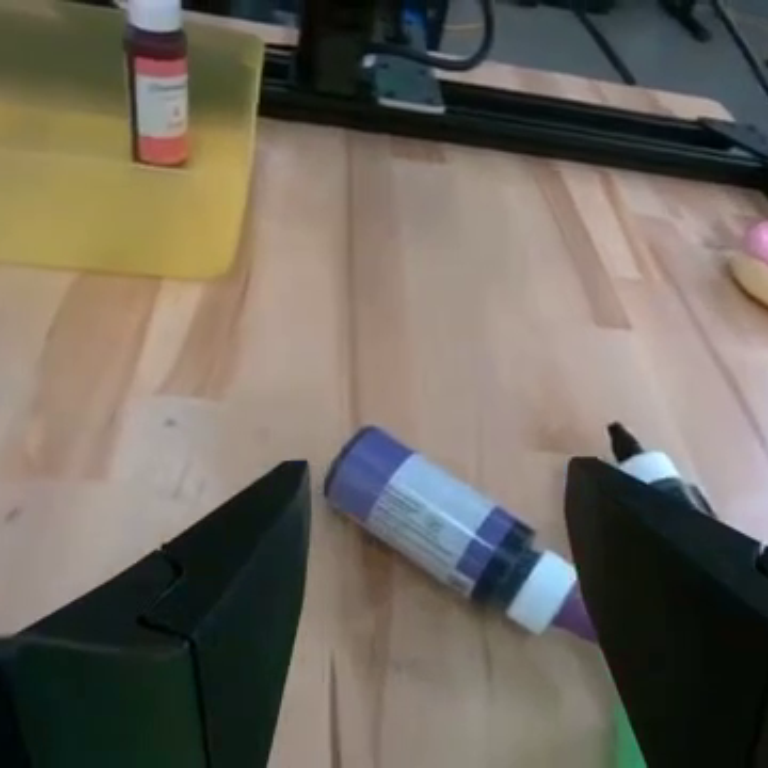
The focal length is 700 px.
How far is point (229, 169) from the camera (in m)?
0.326
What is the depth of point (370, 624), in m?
0.250
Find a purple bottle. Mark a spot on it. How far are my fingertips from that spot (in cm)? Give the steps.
Where the fingertips would meet: at (458, 496), depth ≈ 10.9 cm
Purple bottle: at (442, 525), depth ≈ 24.7 cm
Ahead = object depth − fingertip depth = 24.7 − 10.9 = 13.8 cm
Right of the fingertips ≈ 0.8 cm
Down from the fingertips ≈ 3.4 cm
Straight-line distance = √(ahead² + right² + down²) = √(13.8² + 0.8² + 3.4²) = 14.2 cm
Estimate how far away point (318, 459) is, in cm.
29.7
